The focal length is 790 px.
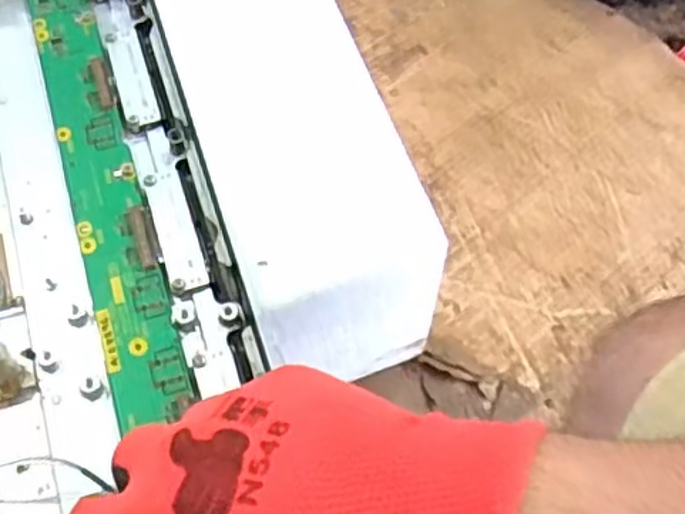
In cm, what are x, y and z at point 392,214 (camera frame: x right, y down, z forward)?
(3.0, -2.8, 50.7)

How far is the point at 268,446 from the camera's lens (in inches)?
9.62

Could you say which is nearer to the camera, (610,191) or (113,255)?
(113,255)

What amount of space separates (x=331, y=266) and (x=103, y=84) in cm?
19.0

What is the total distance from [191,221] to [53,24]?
0.182 metres

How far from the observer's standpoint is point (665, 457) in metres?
0.239

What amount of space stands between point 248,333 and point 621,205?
545 millimetres

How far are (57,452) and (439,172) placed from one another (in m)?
0.542

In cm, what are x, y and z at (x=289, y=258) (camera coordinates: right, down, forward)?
(-3.3, 0.0, 49.4)

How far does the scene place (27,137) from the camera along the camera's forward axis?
484 millimetres

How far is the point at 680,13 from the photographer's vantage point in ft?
3.287

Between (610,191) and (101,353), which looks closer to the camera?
(101,353)

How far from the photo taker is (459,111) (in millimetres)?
891

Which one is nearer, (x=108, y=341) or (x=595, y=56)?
(x=108, y=341)

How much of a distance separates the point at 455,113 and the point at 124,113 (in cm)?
48.4

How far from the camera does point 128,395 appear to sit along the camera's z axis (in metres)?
0.426

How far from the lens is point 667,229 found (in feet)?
2.786

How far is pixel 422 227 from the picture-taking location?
50.6 centimetres

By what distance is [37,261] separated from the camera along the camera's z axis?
455 millimetres

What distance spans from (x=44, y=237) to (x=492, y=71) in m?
0.612

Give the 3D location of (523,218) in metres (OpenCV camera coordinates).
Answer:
(0.181, -0.042, 0.835)
